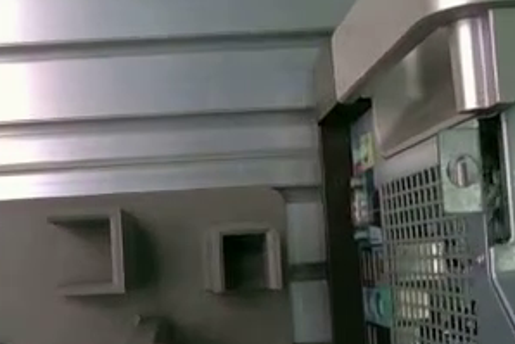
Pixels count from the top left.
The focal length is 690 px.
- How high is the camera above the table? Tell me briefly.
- It's 345mm up.
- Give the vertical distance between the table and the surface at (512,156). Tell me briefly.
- Its height is 152mm.
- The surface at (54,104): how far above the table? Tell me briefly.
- Its height is 0mm.
